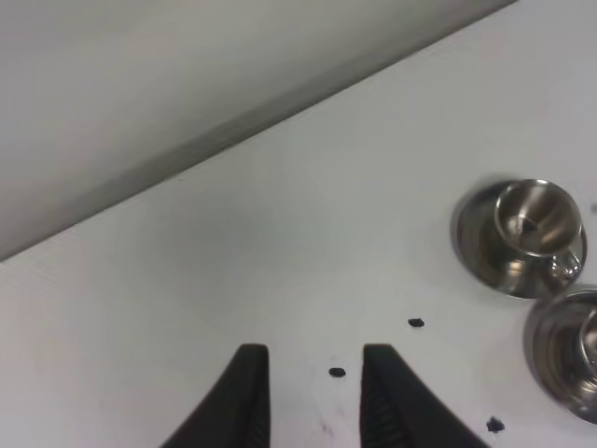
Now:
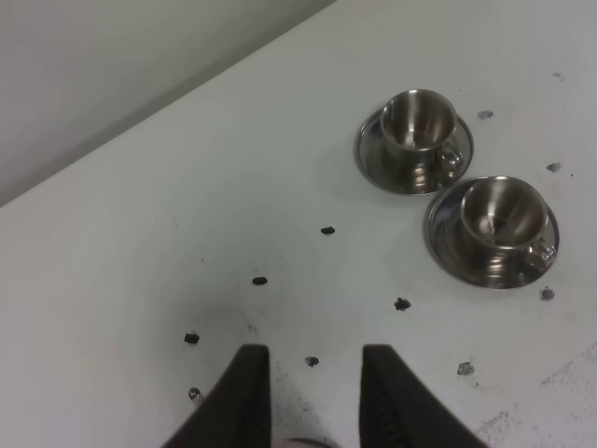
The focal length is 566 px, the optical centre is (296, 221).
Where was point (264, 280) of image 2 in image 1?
[342, 372]
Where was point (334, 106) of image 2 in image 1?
[431, 173]
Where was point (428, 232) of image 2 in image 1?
[529, 344]
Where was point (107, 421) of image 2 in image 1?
out of view
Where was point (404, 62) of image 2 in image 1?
[512, 131]
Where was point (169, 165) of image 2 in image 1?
[242, 216]
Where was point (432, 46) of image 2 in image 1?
[545, 116]
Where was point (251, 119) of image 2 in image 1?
[336, 174]
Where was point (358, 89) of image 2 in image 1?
[459, 156]
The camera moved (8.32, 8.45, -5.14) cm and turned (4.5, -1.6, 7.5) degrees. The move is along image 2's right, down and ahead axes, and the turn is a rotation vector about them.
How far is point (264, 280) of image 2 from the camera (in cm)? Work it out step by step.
Same point in image 1: (342, 372)
Lens distortion: small
With the camera's turn undone = (342, 372) rotated by (-4.5, 1.6, -7.5) degrees = (382, 413)
Disparity in y = 413 - 280 = 133 px
Pixels from centre = 413 - 221 = 192 px
Depth = (focal length × move down - pixels from centre × move ahead) / disparity = (566 × 8.45 - 192 × (-5.14)) / 133 = (4782.7 - (-986.88)) / 133 = 5769.58 / 133 = 43.4 cm
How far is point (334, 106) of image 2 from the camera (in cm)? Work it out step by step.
Same point in image 1: (431, 173)
Lens distortion: small
With the camera's turn undone = (431, 173) rotated by (-4.5, 1.6, -7.5) degrees = (443, 199)
Disparity in x = 443 - 334 = 109 px
Pixels from centre = 443 - 296 = 147 px
Depth = (focal length × move right - pixels from centre × move ahead) / disparity = (566 × 8.32 - 147 × (-5.14)) / 109 = (4709.12 - (-755.58)) / 109 = 5464.7 / 109 = 50.1 cm
